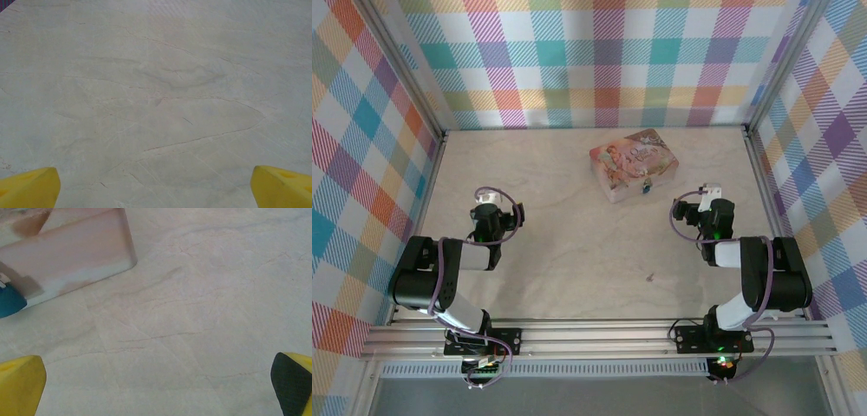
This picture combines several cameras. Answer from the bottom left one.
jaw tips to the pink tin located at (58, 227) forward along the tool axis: 10 cm
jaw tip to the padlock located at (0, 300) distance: 15 cm
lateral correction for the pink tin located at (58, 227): left
